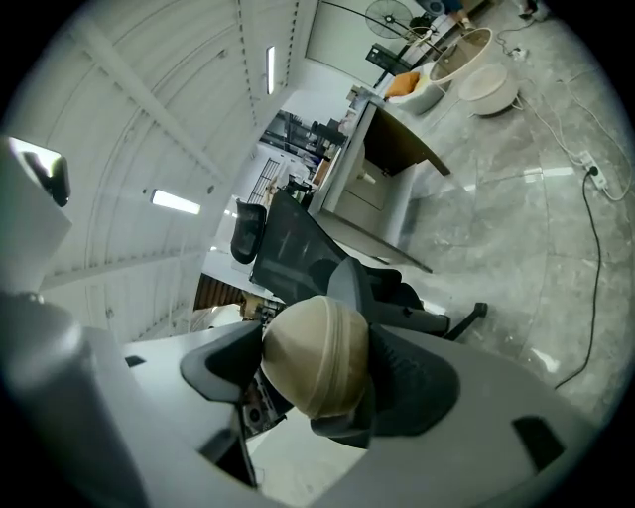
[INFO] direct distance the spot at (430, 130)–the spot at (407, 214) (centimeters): 104.5
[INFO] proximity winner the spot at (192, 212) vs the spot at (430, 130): spot at (430, 130)
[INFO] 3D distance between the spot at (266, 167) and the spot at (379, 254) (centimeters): 902.8
